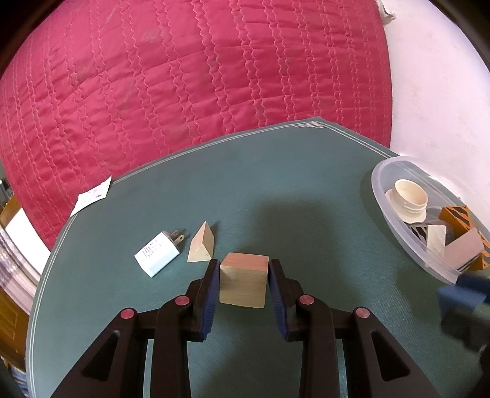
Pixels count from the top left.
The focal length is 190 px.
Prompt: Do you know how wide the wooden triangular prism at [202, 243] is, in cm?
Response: My estimate is 2.4 centimetres.

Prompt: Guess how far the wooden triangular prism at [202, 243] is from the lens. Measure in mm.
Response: It's roughly 171 millimetres from the lens.

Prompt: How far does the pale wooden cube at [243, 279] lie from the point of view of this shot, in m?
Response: Somewhere near 0.111 metres.

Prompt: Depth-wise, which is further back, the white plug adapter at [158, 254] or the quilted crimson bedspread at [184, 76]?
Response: I'd go with the quilted crimson bedspread.

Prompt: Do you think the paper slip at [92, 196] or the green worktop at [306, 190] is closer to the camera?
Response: The green worktop is closer to the camera.

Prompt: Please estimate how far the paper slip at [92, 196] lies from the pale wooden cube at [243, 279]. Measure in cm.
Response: ~49.3 centimetres

